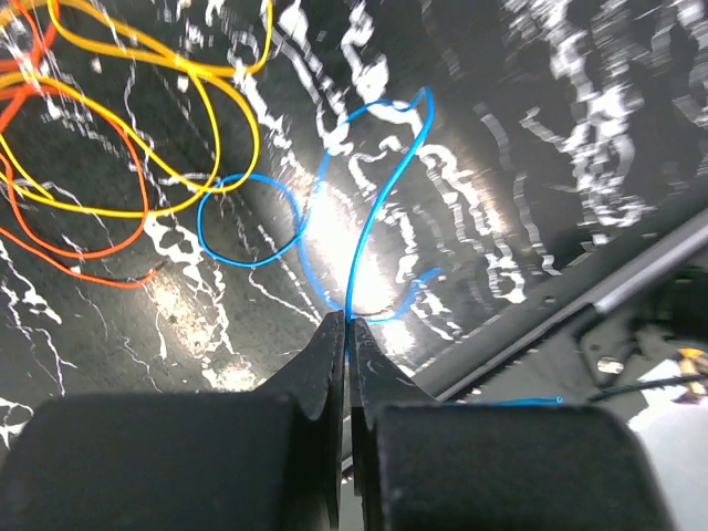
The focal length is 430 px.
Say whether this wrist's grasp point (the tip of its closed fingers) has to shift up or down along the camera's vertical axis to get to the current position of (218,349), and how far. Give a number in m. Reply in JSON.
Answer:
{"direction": "down", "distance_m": 0.036}

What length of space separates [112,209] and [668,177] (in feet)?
1.375

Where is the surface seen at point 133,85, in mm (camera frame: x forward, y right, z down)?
(260, -135, -112)

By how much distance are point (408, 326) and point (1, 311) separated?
0.883ft

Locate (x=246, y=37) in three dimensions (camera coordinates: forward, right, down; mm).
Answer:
(268, -68, -145)

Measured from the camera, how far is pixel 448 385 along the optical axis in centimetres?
8.5

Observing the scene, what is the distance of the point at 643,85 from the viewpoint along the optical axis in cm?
32.9

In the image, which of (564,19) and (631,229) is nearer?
(564,19)

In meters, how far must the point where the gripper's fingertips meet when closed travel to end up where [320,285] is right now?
0.159

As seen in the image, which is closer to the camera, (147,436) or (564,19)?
(147,436)

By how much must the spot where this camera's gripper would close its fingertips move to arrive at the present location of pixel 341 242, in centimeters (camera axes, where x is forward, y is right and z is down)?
(15.4, -0.8, -3.8)

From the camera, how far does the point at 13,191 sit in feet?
0.844

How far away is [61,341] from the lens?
0.278 m

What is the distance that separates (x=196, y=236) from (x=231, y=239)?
23mm

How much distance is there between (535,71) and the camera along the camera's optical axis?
0.309 m

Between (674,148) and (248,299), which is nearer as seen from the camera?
(248,299)

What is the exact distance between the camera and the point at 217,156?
275mm

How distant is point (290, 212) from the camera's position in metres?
0.293

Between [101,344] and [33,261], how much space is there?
0.066 metres

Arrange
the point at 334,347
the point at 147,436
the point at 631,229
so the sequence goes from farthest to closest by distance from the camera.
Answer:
the point at 631,229
the point at 334,347
the point at 147,436

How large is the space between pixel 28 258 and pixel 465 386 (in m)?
0.321

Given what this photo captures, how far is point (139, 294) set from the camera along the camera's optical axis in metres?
0.283

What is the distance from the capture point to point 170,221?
10.96 inches

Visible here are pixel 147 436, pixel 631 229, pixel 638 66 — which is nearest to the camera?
pixel 147 436

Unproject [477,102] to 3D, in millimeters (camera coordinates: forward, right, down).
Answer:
(305, 86, -119)

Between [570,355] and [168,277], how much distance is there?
1.050 feet

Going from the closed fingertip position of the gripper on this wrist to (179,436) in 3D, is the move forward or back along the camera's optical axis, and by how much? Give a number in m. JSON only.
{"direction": "back", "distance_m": 0.118}
